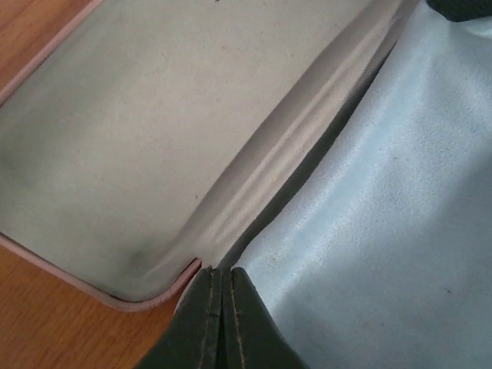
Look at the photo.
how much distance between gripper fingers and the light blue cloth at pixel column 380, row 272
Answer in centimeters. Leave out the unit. 5.2
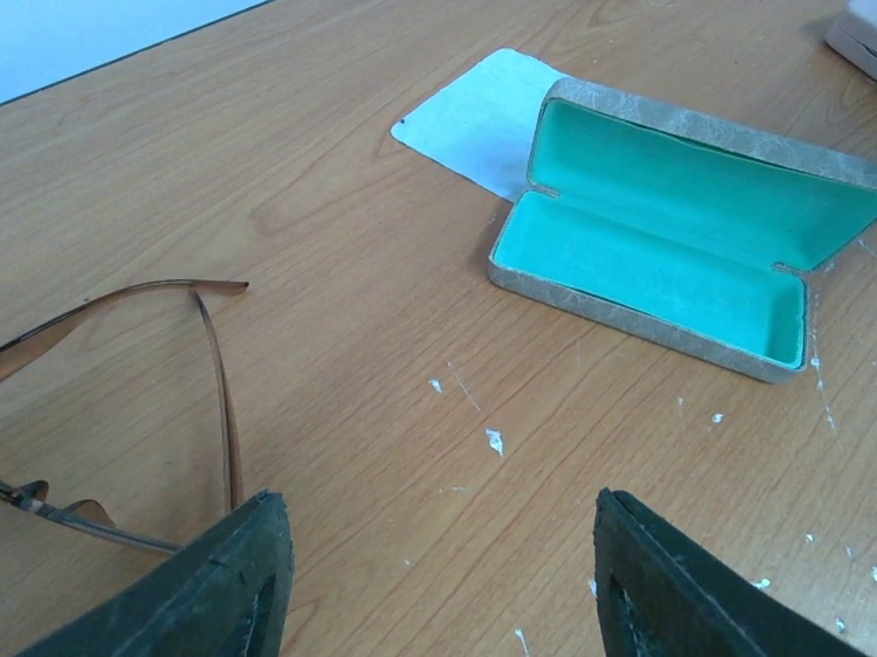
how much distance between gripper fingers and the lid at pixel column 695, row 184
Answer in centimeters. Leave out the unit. 24.1
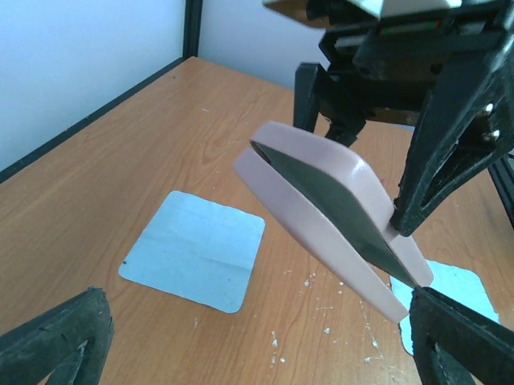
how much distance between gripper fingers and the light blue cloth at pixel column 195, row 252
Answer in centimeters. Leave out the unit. 27.8
